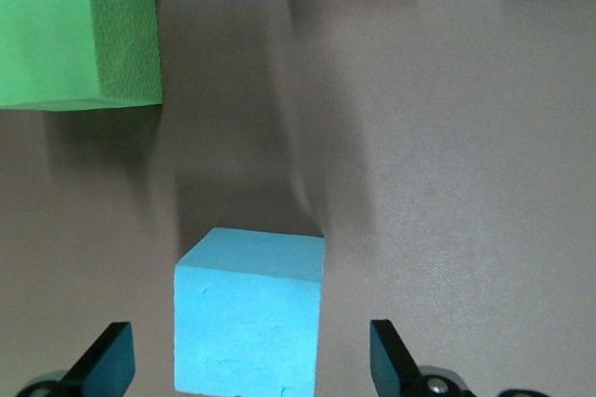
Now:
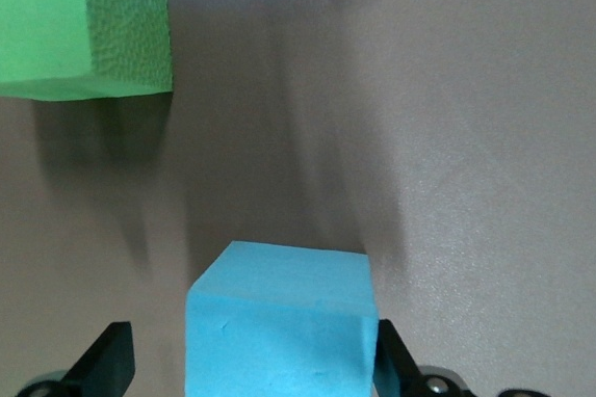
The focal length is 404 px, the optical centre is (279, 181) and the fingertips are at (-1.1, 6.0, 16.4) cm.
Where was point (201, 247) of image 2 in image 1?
[188, 232]
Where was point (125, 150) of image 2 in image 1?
[122, 151]
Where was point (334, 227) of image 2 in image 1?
[296, 215]
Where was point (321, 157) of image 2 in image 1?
[286, 159]
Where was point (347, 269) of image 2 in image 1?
[304, 249]
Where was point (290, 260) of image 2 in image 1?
[259, 242]
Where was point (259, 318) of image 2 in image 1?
[232, 285]
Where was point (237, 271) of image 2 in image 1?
[216, 250]
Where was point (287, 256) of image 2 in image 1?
[257, 239]
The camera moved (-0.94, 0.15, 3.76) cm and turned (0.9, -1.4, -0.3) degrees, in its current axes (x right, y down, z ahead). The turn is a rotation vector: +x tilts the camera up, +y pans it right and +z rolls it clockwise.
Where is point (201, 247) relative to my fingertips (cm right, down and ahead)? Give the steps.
Same point in image 1: (188, 232)
Lens distortion: small
With the camera's turn undone = (188, 232) rotated by (-0.9, 1.4, 0.3) degrees = (198, 238)
Shift in y = 238 − 247 = -9 px, too small to triangulate
Depth ≈ 18.8 cm
Right of the camera = (x − centre x) × depth / focal length = (201 − 279) × 18.8 / 404 = -3.6 cm
Down from the camera = (y − centre y) × depth / focal length = (247 − 181) × 18.8 / 404 = 3.1 cm
From the fingertips = (right, down, depth) − fingertips = (-3.6, 3.1, 18.8) − (-1.1, 6.0, 16.4) = (-2.5, -2.9, 2.4) cm
If I closed now, would that point be between the fingertips? no
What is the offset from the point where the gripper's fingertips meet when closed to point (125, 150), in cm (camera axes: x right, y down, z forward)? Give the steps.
Same point in image 1: (122, 151)
Lens distortion: small
With the camera's turn undone = (122, 151) rotated by (-0.9, 1.4, 0.3) degrees = (134, 157)
Shift in x = 134 − 125 = 9 px, too small to triangulate
Depth ≈ 18.7 cm
Right of the camera = (x − centre x) × depth / focal length = (125 − 279) × 18.7 / 404 = -7.1 cm
Down from the camera = (y − centre y) × depth / focal length = (150 − 181) × 18.7 / 404 = -1.4 cm
From the fingertips = (right, down, depth) − fingertips = (-7.1, -1.4, 18.7) − (-1.1, 6.0, 16.4) = (-6.0, -7.4, 2.3) cm
If I closed now, would that point be between the fingertips? no
